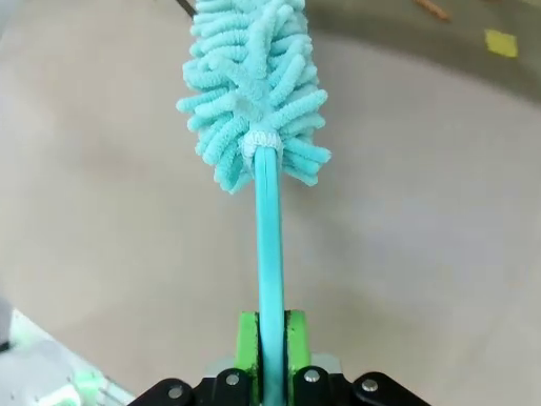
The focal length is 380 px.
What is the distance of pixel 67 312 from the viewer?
0.42 m

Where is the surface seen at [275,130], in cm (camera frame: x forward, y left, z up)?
(15.1, -0.2, 2.9)

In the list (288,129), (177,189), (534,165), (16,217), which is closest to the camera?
(288,129)

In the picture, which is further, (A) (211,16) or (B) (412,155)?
(B) (412,155)

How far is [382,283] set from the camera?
0.30 metres

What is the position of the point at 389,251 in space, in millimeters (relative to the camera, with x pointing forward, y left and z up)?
(304, -98, -39)

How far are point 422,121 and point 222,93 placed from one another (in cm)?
20.7

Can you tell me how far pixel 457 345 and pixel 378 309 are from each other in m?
0.08

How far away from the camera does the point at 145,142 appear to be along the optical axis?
398 mm

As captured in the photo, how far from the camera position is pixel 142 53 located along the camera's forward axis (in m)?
0.41

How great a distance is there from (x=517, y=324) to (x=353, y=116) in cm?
22.6

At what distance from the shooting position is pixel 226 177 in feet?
0.53

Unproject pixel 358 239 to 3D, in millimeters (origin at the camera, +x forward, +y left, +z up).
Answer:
(314, -74, -30)

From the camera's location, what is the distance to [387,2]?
0.32 metres

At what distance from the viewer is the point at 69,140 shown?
0.44 m

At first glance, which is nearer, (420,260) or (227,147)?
(227,147)

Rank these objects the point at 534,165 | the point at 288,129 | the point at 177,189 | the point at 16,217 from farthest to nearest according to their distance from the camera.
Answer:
the point at 16,217 > the point at 177,189 > the point at 534,165 > the point at 288,129

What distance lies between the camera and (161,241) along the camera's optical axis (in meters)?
0.38

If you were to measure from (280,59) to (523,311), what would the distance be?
0.27 m

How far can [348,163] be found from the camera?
322mm

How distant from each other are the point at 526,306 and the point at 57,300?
51.8 centimetres

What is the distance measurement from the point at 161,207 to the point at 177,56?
16.8 centimetres

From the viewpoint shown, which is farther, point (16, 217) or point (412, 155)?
point (16, 217)
